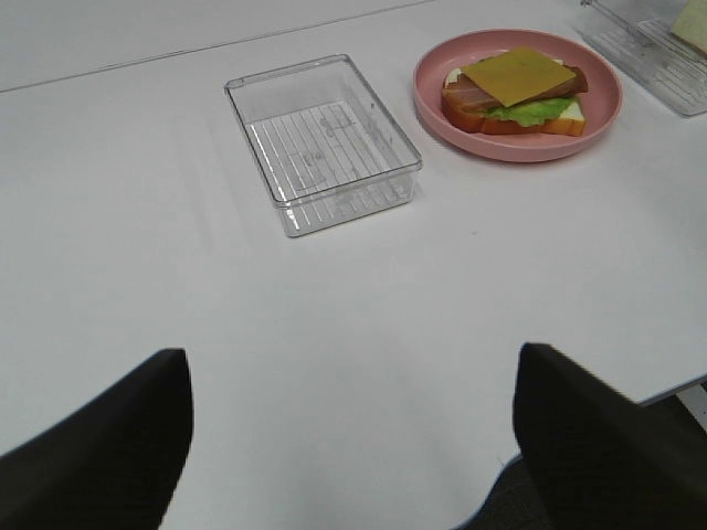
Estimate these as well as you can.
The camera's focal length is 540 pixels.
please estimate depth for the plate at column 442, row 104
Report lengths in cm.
57 cm
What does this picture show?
A robot's or hand-held gripper's two dark fingers reach over a white table with an empty clear container, a pink plate holding bread topped with lettuce, meat and cheese, and another clear container partly in view at the top right.
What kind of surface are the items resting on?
A white tabletop
